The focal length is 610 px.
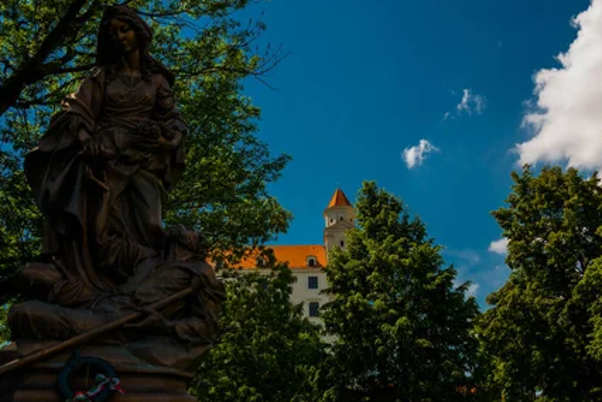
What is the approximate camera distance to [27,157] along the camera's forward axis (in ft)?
20.7

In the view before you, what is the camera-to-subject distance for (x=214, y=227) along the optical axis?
15.6 metres

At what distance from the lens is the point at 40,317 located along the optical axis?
16.9 feet

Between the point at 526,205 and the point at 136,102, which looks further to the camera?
the point at 526,205

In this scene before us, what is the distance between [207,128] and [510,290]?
15.8 meters

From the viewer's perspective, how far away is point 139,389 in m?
5.03

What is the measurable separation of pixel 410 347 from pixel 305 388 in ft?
17.5

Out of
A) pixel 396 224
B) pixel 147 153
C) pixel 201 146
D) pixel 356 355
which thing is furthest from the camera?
pixel 396 224

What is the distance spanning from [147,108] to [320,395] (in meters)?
15.7

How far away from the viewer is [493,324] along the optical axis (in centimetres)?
2424

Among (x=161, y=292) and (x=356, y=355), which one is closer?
(x=161, y=292)

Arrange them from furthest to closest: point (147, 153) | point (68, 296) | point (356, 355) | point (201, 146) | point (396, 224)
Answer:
point (396, 224) → point (356, 355) → point (201, 146) → point (147, 153) → point (68, 296)

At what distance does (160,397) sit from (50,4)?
985 centimetres

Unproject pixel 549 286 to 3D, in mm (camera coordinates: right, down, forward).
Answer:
(10203, 3519, 24284)

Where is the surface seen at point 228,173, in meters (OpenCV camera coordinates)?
(-1.84, -0.70, 15.68)

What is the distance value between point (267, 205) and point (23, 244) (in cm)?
690

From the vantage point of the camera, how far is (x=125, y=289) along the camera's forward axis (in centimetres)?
575

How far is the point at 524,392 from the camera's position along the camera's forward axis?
24.2m

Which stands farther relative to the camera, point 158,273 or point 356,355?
point 356,355

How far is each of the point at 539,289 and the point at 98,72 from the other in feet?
71.7

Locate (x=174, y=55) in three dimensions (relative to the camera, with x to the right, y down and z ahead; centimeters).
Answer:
(-291, -334, 1439)

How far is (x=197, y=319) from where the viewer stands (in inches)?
225

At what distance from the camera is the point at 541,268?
24.9 m
